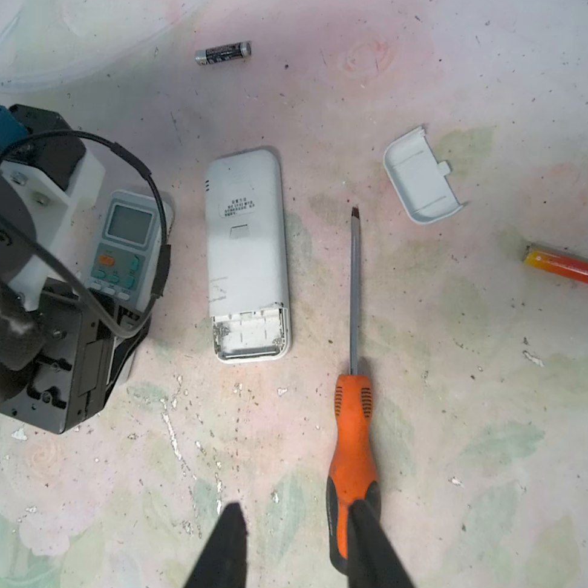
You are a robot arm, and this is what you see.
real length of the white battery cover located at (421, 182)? 5.7 centimetres
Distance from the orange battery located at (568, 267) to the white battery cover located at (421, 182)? 9.3 centimetres
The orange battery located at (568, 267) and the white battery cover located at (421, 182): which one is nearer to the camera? the orange battery
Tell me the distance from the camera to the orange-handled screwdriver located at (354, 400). 23.8 centimetres
